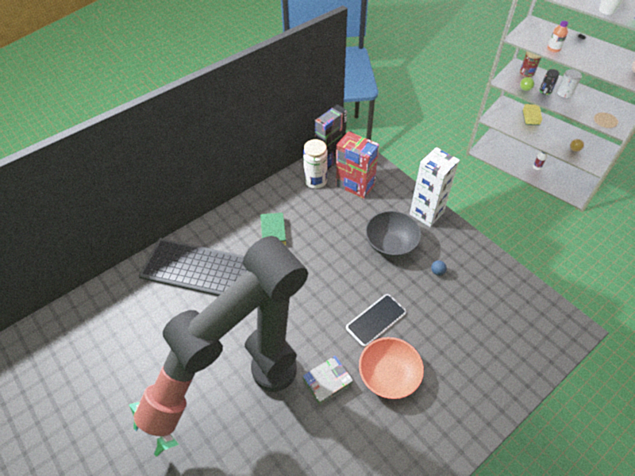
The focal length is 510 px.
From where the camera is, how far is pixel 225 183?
153.3cm

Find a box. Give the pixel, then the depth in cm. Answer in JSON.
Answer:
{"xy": [433, 186], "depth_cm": 132.8}

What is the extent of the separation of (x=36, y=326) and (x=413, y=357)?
0.932 meters

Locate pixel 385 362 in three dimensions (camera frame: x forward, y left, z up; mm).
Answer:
(1200, -160, -293)

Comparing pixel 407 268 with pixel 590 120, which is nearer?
pixel 407 268

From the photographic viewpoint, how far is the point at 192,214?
1.526 metres

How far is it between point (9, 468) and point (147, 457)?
0.287 m

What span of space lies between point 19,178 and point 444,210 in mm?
1074

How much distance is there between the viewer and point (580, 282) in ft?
7.624

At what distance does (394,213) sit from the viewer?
4.633ft

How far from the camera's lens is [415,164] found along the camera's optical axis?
2785 mm

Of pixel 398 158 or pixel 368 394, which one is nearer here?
pixel 368 394

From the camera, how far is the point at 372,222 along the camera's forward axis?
1.405 meters

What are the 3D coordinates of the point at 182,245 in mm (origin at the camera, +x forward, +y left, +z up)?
(1394, 369, -21)

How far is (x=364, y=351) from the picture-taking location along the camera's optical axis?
118.2 centimetres

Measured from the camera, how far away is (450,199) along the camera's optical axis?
103.61 inches

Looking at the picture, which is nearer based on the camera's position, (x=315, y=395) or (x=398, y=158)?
(x=315, y=395)

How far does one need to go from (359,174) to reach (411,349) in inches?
20.37
